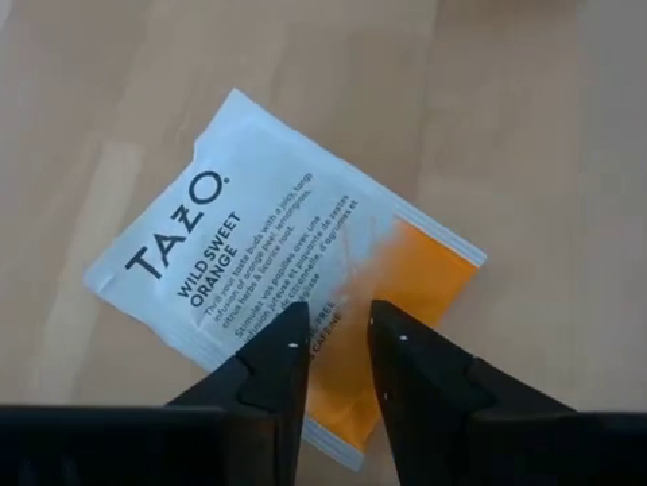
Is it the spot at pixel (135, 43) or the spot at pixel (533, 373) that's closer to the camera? the spot at pixel (533, 373)
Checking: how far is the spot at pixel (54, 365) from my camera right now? 10.6 centimeters
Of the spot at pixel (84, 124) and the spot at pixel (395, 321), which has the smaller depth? the spot at pixel (395, 321)
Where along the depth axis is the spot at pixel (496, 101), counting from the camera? 12.9 centimeters
